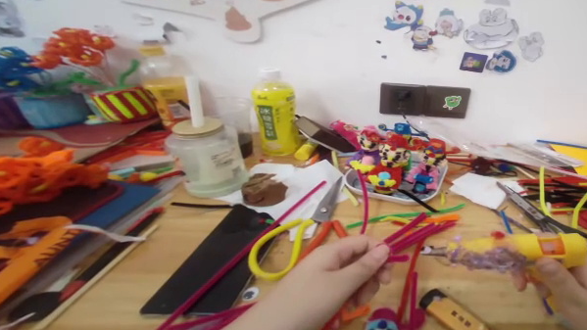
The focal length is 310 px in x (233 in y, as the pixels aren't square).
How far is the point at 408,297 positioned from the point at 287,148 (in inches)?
14.90

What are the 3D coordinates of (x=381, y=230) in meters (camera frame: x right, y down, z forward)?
(0.108, 0.115, 0.429)

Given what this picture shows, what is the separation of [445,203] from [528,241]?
23.9 cm

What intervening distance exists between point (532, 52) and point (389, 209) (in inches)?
16.66

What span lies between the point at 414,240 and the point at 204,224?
0.884ft

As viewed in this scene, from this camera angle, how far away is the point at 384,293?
0.363 meters

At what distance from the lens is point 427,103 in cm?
53.7

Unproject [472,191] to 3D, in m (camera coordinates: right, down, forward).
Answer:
(0.257, 0.066, 0.443)

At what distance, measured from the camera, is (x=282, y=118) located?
573 millimetres

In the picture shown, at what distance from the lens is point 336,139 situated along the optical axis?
572 millimetres

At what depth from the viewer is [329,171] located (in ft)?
1.767

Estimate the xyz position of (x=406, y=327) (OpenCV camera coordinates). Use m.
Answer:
(0.102, 0.194, 0.315)

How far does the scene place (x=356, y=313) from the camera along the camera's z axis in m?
0.347

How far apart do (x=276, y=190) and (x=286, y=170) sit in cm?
7.9

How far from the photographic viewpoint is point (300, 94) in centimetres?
62.8

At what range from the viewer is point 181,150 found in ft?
1.677

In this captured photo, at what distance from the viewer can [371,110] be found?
0.599m

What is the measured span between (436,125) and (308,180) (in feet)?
0.903
